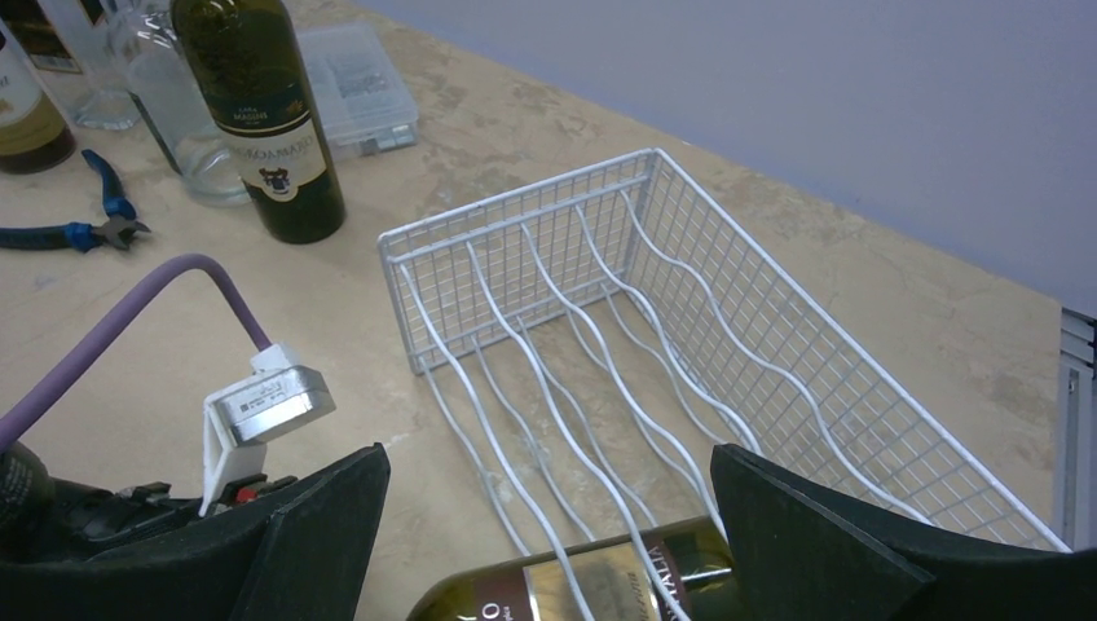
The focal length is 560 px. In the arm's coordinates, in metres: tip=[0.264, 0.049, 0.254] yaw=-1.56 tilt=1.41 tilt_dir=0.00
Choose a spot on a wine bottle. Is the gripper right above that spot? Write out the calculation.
Wine bottle: at (238, 42)
Where the gripper would land: below the image
Gap right in the image ≈ -0.204 m
Gap up in the image ≈ 0.310 m
Image right, in the arm's axes = (cos(yaw), sin(yaw)) = (cos(-1.56), sin(-1.56)) = (0.011, -1.000)
Image up, in the arm's axes = (-sin(yaw), cos(yaw)) = (1.000, 0.011)
Move = gap right · image right + gap up · image up = -0.204 · (0.011, -1.000) + 0.310 · (1.000, 0.011) = (0.308, 0.207) m
Target = tip + move = (0.264, 0.049) + (0.308, 0.207) = (0.572, 0.256) m
Length of the move = √(0.308² + 0.207²) = 0.371 m
Lined up (within 0.02 m)? 0.371 ≥ 0.02, so no
